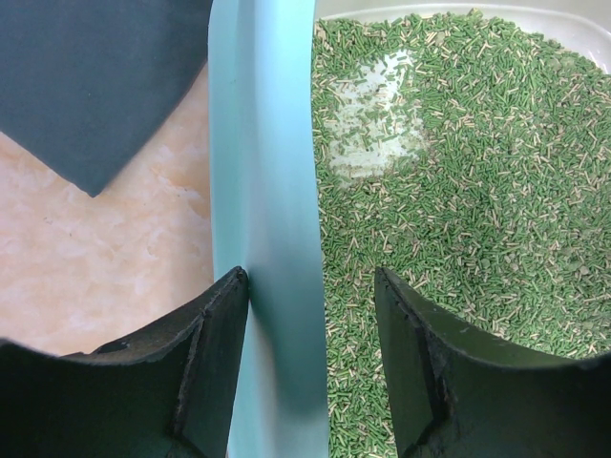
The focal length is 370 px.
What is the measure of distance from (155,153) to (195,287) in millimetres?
99

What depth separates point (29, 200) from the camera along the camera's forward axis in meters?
0.25

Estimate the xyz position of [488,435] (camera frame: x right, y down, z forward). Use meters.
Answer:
(0.029, 0.033, 0.060)

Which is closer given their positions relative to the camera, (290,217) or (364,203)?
(290,217)

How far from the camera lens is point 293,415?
4.57 inches

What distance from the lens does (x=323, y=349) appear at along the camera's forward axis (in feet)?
0.37

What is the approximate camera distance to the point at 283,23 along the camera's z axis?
0.11 meters

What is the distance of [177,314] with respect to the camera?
3.86 inches

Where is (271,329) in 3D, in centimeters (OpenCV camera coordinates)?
(-1.2, 3.1, 11.7)

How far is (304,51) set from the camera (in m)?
0.11

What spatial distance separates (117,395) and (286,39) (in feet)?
0.34

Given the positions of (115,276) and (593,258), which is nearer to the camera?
(115,276)

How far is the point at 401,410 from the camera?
4.19 inches

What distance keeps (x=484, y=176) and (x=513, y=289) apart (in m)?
0.08

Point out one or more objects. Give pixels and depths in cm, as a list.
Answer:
- litter (477, 191): 26.5 cm

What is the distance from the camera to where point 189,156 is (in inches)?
10.36

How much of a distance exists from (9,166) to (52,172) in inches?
1.11
